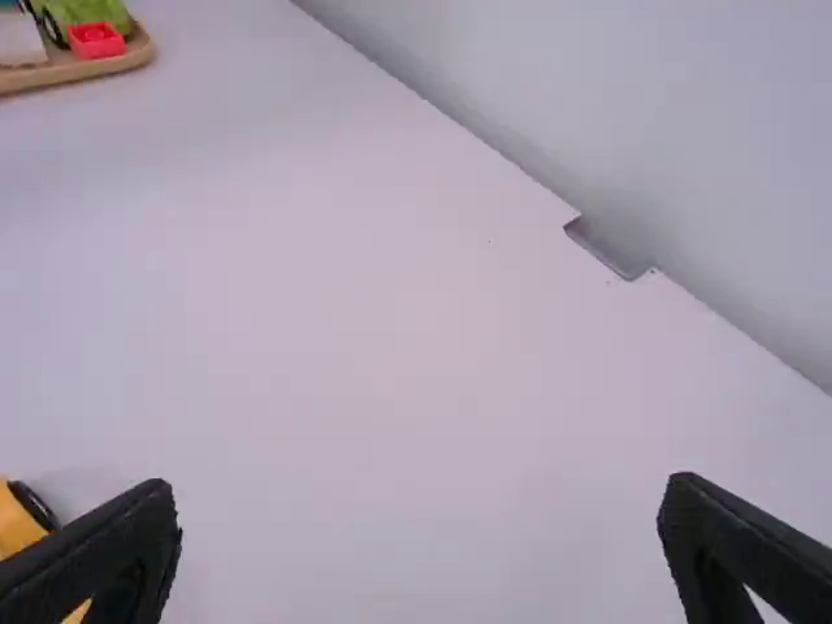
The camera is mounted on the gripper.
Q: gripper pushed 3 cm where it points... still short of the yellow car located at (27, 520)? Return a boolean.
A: True
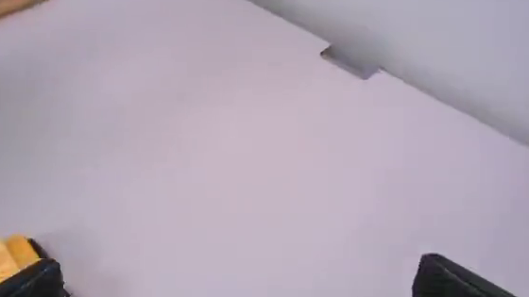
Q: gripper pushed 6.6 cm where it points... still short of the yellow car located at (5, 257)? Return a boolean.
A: True
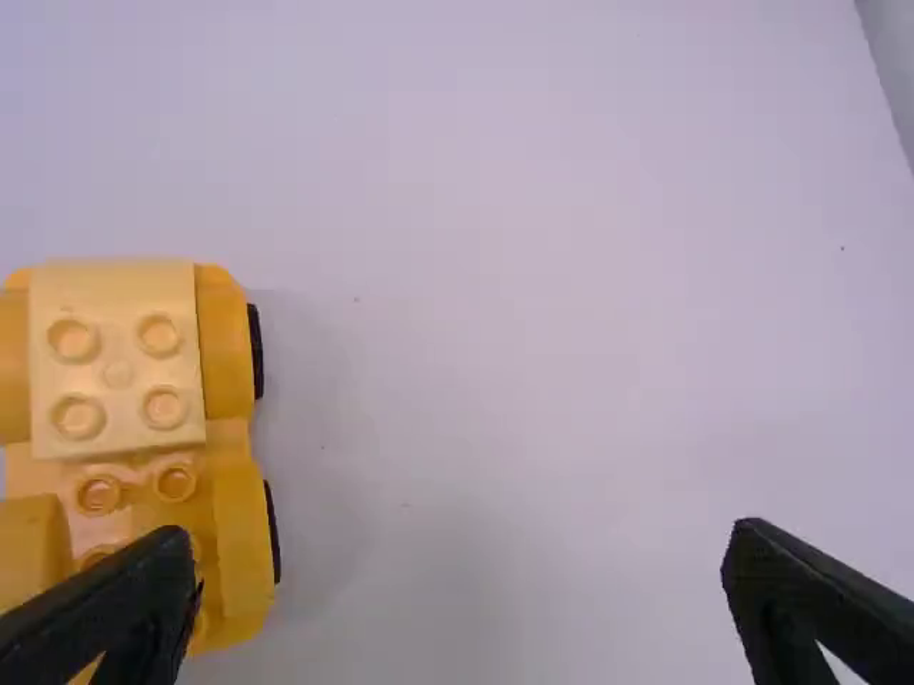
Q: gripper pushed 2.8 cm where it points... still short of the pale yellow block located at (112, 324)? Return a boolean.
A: True
